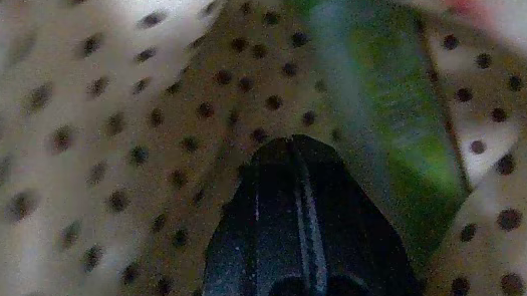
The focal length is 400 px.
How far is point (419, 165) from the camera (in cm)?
9.3
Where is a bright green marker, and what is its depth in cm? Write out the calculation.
Pixel: (381, 98)
Edge pixels: (332, 112), (438, 74)
Apparent size = √((438 - 332)² + (112 - 74)²) = 113 px
Real size ≈ 2.8 cm
Distance = focal length · real size / apparent size = 400 · 2.8 / 113 = 9.9 cm
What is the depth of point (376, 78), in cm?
9.4
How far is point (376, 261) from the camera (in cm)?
6.2
